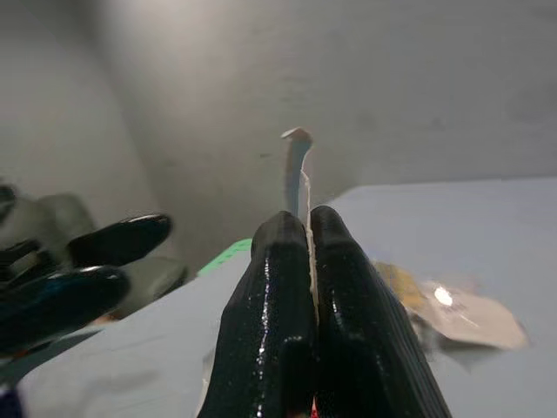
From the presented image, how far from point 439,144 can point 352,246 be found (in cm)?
84.4

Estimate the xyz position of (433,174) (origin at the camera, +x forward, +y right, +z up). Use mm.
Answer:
(836, 370, 73)

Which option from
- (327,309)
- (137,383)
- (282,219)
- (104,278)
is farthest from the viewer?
(137,383)

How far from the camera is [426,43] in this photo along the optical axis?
802 millimetres

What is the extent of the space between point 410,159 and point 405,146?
34 millimetres

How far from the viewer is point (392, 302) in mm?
65

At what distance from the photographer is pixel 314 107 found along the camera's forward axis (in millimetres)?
964

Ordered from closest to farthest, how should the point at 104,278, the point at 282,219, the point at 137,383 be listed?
the point at 282,219
the point at 104,278
the point at 137,383

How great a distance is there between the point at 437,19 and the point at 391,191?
1.318 ft

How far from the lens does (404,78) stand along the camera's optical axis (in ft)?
2.682

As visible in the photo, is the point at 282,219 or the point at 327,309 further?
the point at 282,219

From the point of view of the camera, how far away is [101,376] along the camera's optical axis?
16.43 inches

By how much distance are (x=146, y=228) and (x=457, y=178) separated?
787 millimetres

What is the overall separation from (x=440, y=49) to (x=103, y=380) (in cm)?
89.4

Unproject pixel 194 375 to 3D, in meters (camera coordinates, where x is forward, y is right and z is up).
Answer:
(0.364, -0.087, -0.177)

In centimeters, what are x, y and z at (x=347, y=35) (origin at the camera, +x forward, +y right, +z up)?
(84.0, 16.6, 40.7)

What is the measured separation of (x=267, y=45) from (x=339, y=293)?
3.426ft

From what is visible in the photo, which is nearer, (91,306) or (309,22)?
(91,306)

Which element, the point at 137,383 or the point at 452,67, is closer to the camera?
the point at 137,383

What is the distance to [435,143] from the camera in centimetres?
82.4

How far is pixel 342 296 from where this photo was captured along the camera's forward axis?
0.062 m

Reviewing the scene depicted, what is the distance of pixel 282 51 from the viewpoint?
0.967 metres

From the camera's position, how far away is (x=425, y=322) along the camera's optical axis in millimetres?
324
